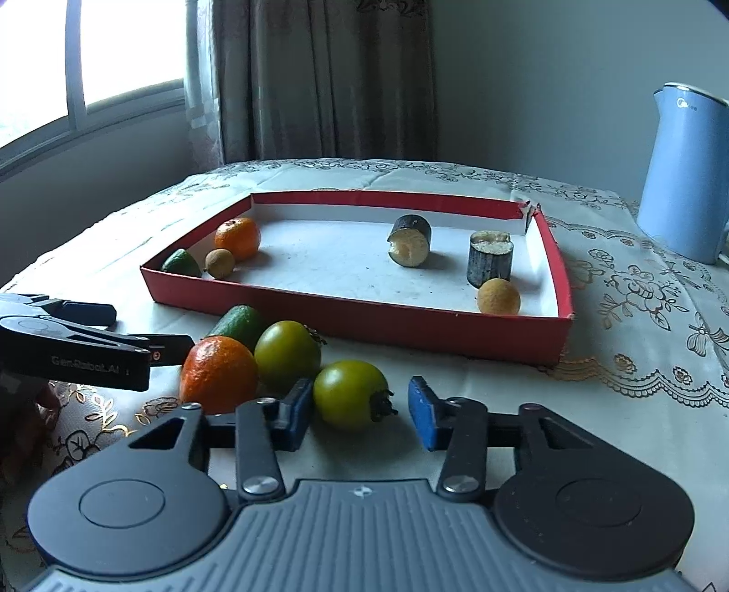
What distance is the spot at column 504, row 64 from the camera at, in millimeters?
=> 883 millimeters
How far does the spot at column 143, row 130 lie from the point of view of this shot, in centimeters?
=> 74.5 centimeters
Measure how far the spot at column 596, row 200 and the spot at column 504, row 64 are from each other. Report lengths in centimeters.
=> 79.6 centimeters
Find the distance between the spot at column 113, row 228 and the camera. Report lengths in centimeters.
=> 45.1 centimeters
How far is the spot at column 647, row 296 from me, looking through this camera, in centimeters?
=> 21.9 centimeters
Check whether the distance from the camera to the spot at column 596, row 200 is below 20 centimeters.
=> no
